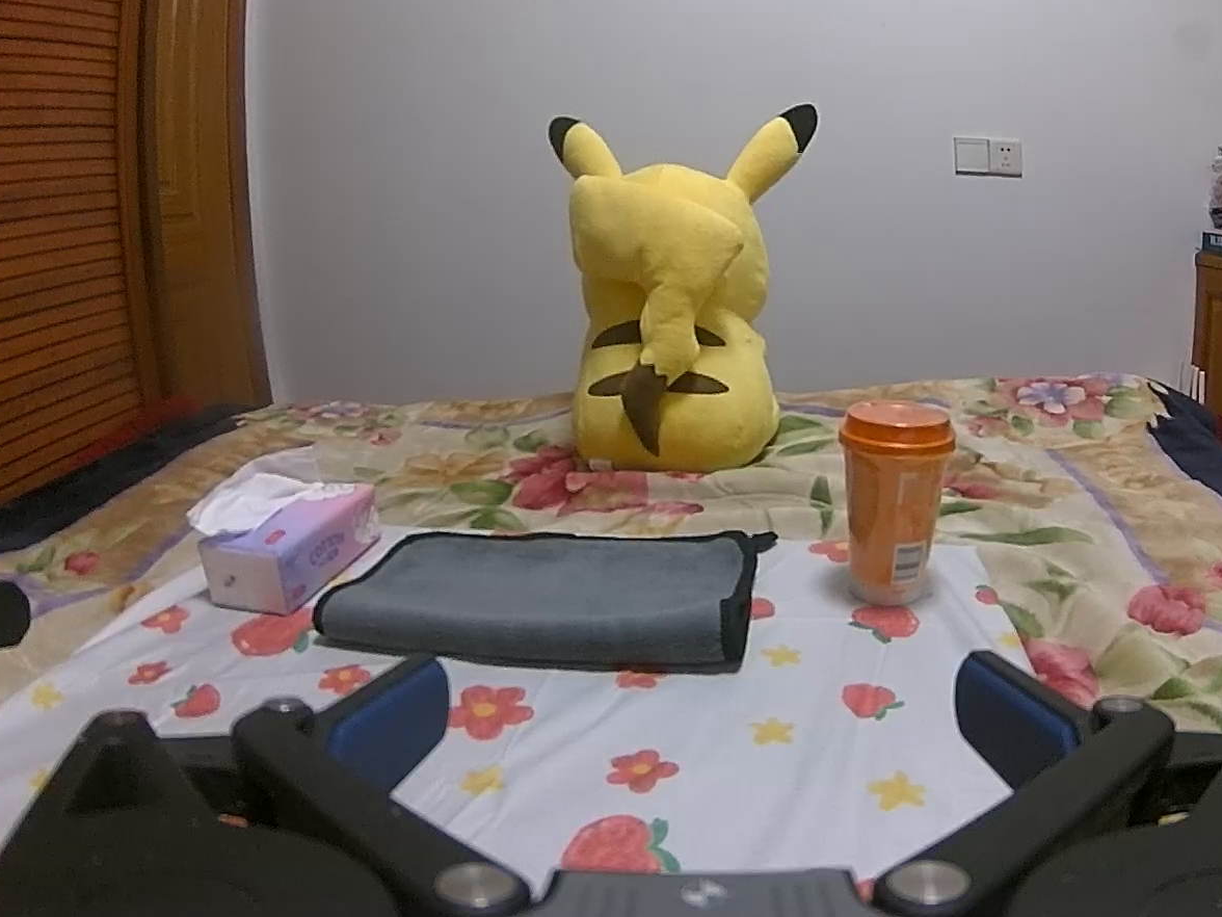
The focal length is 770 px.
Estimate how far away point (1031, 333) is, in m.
1.78
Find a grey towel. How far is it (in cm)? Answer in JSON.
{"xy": [555, 601], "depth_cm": 52.7}
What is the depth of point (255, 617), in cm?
51.7
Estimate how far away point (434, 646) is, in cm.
47.6
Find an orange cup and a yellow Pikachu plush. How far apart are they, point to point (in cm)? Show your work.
Orange cup: pixel (896, 446), depth ≈ 49.5 cm
Yellow Pikachu plush: pixel (670, 249), depth ≈ 78.1 cm
Offset across the image ≈ 27.3 cm
Depth offset = 78.1 - 49.5 = 28.6 cm
Straight-line distance = √(offset across the image² + depth offset²) = √(27.3² + 28.6²) = 39.5 cm
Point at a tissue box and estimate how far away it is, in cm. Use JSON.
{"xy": [272, 568], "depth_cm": 50.9}
